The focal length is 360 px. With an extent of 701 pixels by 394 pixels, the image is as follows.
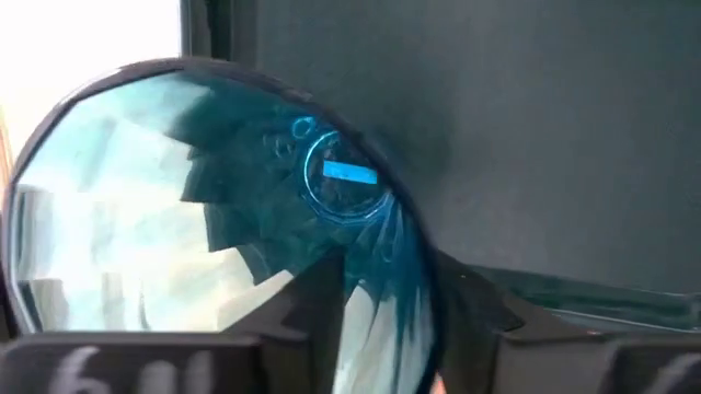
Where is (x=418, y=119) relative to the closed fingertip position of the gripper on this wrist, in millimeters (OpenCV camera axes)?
(28, -65, 95)

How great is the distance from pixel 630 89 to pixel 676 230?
0.084 meters

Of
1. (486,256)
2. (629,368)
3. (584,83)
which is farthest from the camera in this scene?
(486,256)

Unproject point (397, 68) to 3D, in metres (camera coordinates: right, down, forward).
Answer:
(0.025, -0.074, 0.200)

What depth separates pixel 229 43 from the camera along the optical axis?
0.691 ft

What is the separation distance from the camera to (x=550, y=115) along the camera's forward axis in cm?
19.3

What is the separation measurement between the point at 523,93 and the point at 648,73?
62 mm

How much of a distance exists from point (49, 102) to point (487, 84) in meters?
0.285

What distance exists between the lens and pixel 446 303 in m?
0.081

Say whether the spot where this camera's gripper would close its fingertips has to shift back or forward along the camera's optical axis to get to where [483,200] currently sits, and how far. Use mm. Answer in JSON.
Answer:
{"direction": "forward", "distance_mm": 100}

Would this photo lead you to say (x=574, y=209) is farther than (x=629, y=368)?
Yes

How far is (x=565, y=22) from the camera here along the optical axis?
181mm

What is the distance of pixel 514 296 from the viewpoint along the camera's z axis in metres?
0.071

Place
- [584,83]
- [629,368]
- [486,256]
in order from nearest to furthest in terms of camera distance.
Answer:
[629,368], [584,83], [486,256]

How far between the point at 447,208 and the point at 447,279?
13.9cm

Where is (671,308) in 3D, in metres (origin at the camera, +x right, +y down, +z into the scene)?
(0.177, 0.060, 0.194)

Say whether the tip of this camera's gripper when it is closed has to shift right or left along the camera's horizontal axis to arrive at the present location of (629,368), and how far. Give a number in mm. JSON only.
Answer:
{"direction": "right", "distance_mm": 18}

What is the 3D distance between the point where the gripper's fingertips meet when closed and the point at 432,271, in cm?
2.2

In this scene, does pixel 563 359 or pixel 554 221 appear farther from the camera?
pixel 554 221

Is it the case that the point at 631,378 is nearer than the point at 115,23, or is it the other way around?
the point at 631,378

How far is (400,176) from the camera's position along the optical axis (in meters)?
0.213

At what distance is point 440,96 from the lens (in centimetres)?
19.9

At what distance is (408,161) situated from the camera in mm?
211

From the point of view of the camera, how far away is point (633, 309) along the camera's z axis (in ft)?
0.641

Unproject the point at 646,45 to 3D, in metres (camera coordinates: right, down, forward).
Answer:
(0.149, -0.078, 0.178)

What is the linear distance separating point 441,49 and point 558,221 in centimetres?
11.9

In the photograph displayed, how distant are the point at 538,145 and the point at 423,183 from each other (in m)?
0.067
